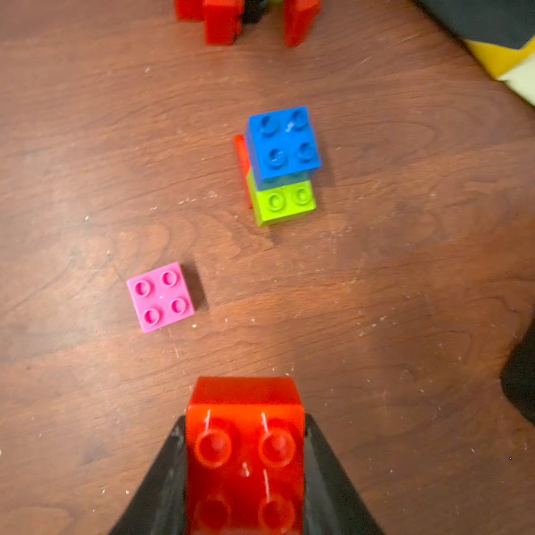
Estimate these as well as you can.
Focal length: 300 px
- Measure the width of the pink brick @ (159, 288) from the image.
A: 1.2 in
B: 0.3 in
C: 0.6 in
D: 2.5 in
- A
- Compute the norm of the vector from the small red lego brick @ (245, 413) to the pink brick @ (159, 288).
A: 9.4 in
B: 4.5 in
C: 2.1 in
- B
- Which is closest to the camera between the small red lego brick @ (245, 413) and the pink brick @ (159, 288)?
A: the small red lego brick
B: the pink brick
- A
